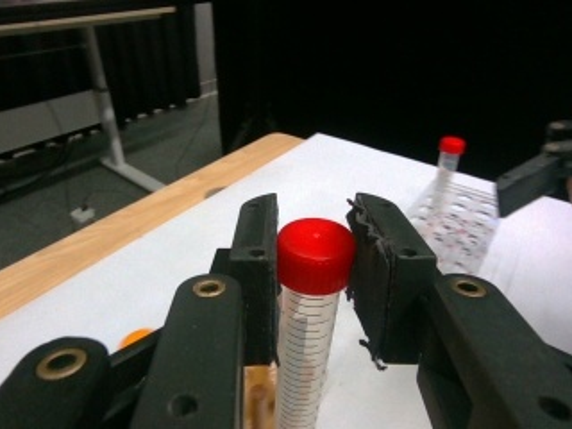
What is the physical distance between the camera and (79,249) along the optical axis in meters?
0.460

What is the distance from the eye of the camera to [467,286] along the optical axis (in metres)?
0.074

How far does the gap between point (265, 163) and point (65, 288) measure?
370mm

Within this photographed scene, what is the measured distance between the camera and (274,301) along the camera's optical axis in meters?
0.080

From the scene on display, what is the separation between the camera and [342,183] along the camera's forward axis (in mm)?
572

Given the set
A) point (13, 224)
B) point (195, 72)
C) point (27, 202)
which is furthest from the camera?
point (195, 72)

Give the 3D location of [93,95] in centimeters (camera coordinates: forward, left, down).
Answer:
(165.4, 83.0, -51.3)

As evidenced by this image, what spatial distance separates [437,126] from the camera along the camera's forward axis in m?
1.027

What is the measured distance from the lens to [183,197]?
0.565 metres

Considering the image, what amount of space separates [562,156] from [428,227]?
0.485ft

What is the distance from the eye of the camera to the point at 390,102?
1.105 metres

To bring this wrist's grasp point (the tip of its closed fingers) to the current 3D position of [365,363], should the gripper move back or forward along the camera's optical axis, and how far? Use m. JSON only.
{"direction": "forward", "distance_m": 0.207}

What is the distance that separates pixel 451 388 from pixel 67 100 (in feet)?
6.079

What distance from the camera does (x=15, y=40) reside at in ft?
5.446

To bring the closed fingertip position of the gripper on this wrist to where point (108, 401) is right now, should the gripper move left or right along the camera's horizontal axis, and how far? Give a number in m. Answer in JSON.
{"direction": "left", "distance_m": 0.034}

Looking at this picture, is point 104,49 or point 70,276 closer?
point 70,276

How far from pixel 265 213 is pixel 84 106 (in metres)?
1.841

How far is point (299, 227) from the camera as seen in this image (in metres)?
0.099

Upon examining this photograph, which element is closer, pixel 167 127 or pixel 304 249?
pixel 304 249

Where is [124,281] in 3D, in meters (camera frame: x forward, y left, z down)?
(0.392, 0.165, 0.068)

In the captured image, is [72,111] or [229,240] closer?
[229,240]

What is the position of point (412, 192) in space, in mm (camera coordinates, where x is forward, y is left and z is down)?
(556, -179, -32)

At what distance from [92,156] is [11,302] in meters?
1.790

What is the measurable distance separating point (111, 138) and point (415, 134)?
133.4cm

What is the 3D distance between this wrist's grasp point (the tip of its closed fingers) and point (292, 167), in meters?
0.504

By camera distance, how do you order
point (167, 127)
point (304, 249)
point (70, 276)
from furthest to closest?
point (167, 127)
point (70, 276)
point (304, 249)

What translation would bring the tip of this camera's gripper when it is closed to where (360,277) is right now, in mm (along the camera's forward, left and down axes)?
(-20, -10, 8)
